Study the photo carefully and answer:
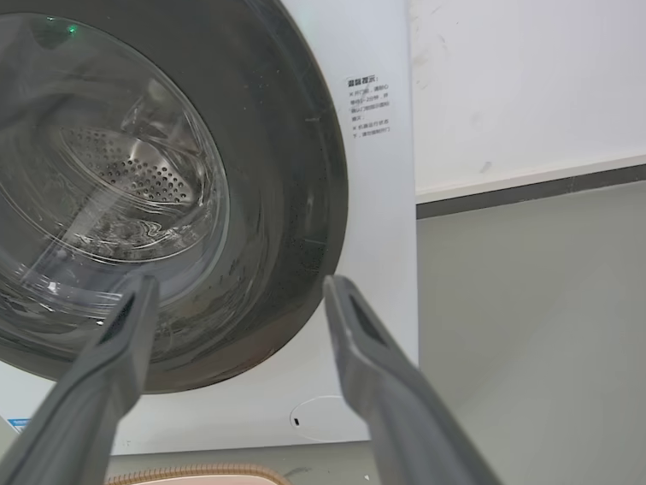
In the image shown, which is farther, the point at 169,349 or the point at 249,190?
the point at 169,349

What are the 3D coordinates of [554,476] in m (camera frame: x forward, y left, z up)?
(0.570, -0.286, -0.292)

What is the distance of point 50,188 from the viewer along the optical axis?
0.412m

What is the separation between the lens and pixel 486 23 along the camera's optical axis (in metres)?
0.883

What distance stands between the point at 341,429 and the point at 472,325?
0.327 m

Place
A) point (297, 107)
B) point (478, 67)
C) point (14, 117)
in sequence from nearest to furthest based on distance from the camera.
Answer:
point (297, 107), point (14, 117), point (478, 67)

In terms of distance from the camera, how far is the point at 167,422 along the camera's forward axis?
0.575 metres

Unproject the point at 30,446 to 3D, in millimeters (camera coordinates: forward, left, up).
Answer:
(60, 48, -34)

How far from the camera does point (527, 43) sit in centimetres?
90.9

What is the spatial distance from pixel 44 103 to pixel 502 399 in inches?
27.77

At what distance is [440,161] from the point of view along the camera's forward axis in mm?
1039

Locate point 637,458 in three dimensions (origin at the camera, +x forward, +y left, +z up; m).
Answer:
(0.577, -0.385, -0.267)

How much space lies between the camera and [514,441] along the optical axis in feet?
2.004

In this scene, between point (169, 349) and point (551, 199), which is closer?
point (169, 349)

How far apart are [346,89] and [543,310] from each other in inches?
24.63

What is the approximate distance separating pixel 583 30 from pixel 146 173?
2.899ft

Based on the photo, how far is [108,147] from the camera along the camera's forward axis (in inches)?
15.83

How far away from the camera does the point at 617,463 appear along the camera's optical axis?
0.574 metres

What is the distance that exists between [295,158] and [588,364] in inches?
23.94

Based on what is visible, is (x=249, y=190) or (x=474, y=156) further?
(x=474, y=156)

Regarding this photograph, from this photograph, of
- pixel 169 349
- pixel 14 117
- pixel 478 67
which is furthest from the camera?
pixel 478 67

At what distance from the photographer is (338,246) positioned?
36.0 cm

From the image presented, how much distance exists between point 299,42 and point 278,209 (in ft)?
0.417
